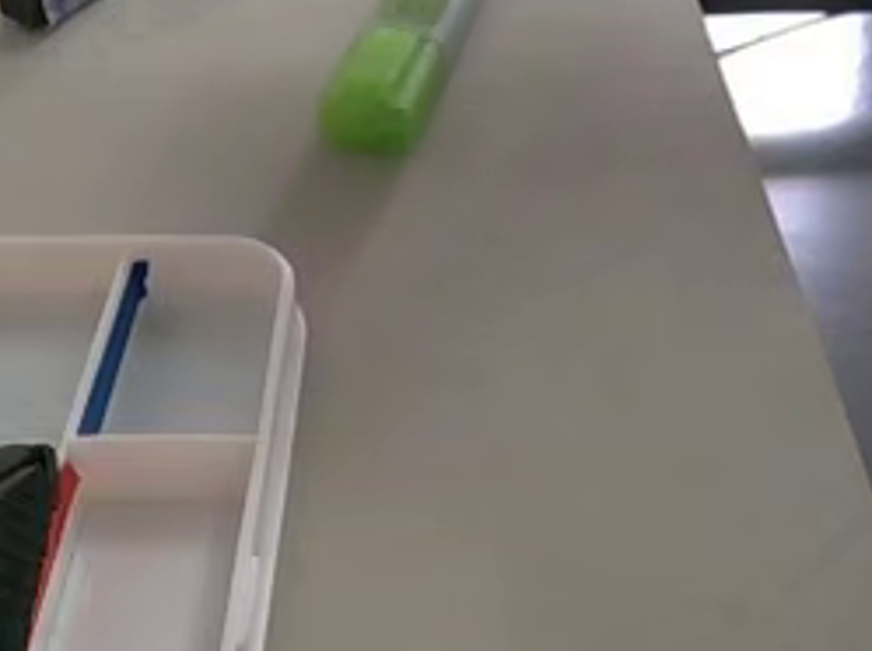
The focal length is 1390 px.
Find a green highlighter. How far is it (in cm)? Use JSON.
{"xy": [383, 92], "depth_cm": 34.2}
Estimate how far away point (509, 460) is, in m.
0.274
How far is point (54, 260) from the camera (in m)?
0.298
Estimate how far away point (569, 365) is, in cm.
29.3
